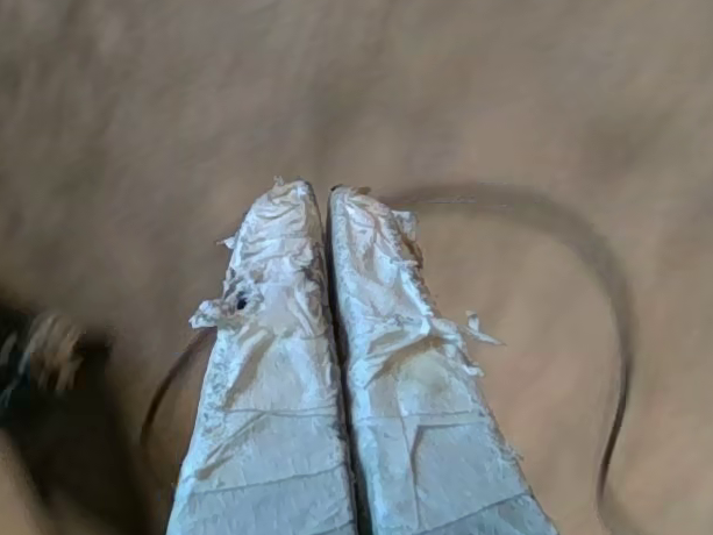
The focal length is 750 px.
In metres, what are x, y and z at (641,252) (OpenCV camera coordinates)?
(0.227, -0.012, 0.641)

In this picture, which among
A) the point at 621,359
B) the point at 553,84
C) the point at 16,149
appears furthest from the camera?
the point at 621,359

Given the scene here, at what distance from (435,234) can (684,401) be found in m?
0.298

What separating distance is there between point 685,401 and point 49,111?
1.958 ft

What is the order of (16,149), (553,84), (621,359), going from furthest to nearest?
(621,359)
(553,84)
(16,149)

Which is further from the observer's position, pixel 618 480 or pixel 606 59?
pixel 618 480

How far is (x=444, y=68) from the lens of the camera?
54.6 cm

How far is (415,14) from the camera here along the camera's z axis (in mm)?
528

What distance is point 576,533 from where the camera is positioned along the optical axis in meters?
0.753

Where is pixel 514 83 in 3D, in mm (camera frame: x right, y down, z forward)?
(112, -135, 561)

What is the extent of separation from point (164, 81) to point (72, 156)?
3.40 inches

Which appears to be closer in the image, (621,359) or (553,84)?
(553,84)

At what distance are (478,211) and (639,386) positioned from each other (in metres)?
0.235

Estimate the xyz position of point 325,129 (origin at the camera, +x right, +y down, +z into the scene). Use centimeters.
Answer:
(-2.5, -10.1, 54.5)

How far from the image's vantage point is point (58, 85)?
496mm

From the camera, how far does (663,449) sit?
0.733m

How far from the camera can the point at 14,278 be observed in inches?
21.38

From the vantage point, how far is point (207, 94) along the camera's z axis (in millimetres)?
519

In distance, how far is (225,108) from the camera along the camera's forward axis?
1.724ft

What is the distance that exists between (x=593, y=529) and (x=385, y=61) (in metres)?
0.503

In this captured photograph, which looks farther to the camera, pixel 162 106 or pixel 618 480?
pixel 618 480

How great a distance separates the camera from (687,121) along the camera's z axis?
23.71 inches

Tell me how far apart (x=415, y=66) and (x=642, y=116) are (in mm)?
182
